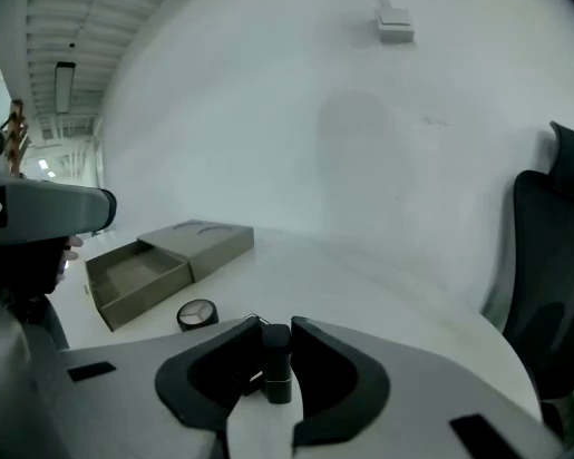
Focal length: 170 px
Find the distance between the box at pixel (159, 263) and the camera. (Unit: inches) about 11.7in
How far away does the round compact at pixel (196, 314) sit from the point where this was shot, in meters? about 0.165m
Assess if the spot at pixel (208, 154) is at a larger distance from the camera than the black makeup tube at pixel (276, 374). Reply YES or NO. YES
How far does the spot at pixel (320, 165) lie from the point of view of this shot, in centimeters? about 42.8cm
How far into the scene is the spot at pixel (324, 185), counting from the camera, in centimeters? about 43.7cm
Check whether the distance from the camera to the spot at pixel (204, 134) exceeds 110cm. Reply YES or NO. NO
